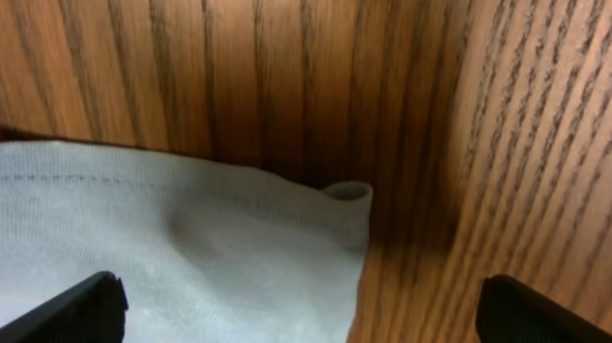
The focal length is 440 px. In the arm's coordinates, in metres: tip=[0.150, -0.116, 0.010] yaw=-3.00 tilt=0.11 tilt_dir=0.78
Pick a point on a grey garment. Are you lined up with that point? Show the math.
Grey garment: pixel (231, 245)
Where the gripper would land: (307, 235)
Gap right in the image ≈ -0.021 m
Gap up in the image ≈ -0.006 m
Image right, in the arm's axes = (cos(yaw), sin(yaw)) = (cos(-3.00), sin(-3.00)) = (-0.990, -0.141)
Image up, in the arm's axes = (-sin(yaw), cos(yaw)) = (0.141, -0.990)
Move = gap right × image right + gap up × image up = -0.021 × (-0.990, -0.141) + (-0.006) × (0.141, -0.990) = (0.020, 0.009) m
New position = tip + move = (0.150, -0.116) + (0.020, 0.009) = (0.170, -0.107) m
Length of the move = √(0.020² + 0.009²) = 0.022 m
Lined up (within 0.02 m)? 0.022 ≥ 0.02, so no
